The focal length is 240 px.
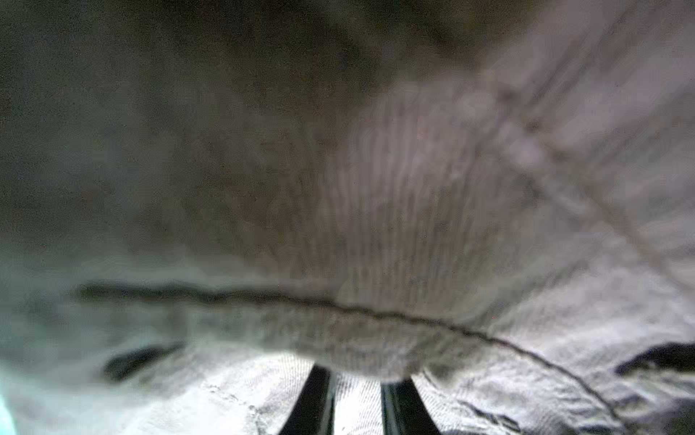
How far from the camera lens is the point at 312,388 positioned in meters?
0.068

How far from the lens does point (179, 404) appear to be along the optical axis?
0.115 metres

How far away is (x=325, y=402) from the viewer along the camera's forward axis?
67 millimetres

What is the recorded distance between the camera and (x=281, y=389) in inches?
4.27

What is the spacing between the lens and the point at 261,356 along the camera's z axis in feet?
0.321

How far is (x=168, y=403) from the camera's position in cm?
11.3

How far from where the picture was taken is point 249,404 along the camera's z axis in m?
0.116

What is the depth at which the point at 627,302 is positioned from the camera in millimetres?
68

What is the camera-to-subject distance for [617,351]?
0.078 metres

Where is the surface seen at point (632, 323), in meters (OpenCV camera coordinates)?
(0.080, 0.030, 0.071)
